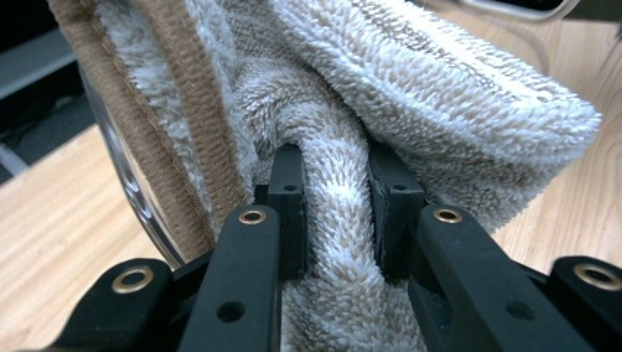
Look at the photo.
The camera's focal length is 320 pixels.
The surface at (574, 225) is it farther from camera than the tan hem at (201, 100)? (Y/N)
Y

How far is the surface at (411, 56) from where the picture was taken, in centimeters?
8.7 cm

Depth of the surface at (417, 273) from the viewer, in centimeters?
7.9 cm

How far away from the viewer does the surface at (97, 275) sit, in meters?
0.230 m

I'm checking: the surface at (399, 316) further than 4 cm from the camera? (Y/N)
Y

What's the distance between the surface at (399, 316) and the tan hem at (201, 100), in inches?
3.2 in

